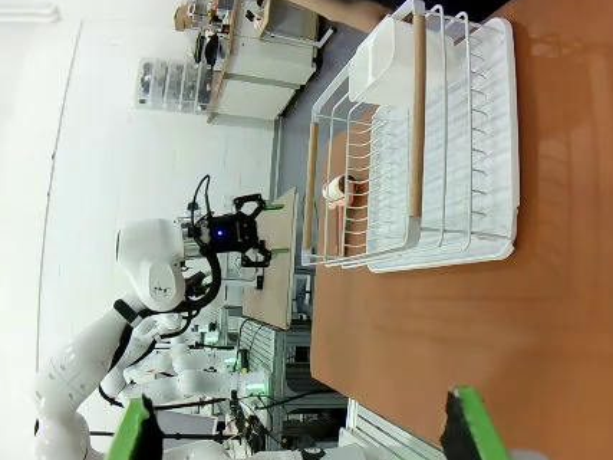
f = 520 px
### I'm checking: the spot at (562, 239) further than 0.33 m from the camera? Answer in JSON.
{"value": true}

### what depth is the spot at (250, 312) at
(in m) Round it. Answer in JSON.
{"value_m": 2.48}

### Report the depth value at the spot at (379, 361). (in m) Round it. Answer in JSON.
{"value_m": 0.90}

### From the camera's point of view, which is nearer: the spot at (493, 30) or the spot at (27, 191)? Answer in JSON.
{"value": "spot at (493, 30)"}

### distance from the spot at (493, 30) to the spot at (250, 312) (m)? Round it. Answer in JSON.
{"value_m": 2.02}

